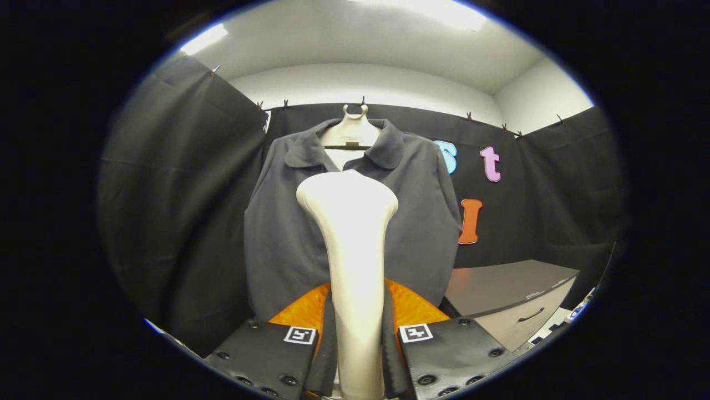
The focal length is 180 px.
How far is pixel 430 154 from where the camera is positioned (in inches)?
14.96

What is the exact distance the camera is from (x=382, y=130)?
370mm

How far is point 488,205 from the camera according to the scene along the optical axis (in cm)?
105.9

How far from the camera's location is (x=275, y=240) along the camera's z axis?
0.33 metres

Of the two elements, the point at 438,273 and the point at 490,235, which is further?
the point at 490,235

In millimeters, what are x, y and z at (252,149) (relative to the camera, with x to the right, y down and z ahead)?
(-736, -454, 1036)

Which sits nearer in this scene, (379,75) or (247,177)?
(247,177)

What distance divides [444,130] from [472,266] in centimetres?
114.0

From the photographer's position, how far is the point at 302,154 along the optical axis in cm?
37.2

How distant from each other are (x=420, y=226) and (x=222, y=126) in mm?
1143

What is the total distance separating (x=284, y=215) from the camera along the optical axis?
0.34 metres

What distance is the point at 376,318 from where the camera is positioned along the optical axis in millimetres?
92

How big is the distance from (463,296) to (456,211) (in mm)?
238

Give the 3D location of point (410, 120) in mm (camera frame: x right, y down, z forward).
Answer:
(364, -712, 1125)

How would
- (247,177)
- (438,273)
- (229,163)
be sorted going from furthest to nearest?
(247,177) → (229,163) → (438,273)

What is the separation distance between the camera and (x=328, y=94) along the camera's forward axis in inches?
59.70

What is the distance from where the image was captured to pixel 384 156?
35.6cm

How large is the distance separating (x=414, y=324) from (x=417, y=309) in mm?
16

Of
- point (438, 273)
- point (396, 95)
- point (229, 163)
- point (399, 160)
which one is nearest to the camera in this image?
point (438, 273)

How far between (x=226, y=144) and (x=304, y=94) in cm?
122.9

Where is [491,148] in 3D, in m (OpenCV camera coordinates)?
(1.043, -0.539, 1.091)

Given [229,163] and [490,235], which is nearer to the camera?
[229,163]

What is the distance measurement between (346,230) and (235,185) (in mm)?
1057
